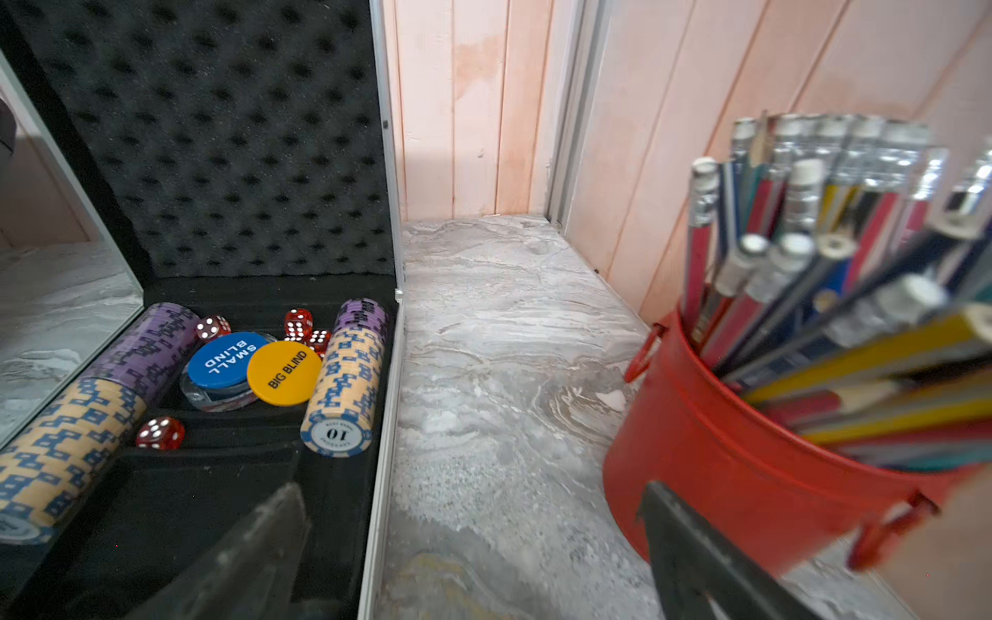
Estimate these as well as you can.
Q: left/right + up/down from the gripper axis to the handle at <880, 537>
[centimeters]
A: 14.9 centimeters to the right, then 4.0 centimeters down
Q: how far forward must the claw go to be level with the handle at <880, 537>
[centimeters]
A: 1.8 centimeters
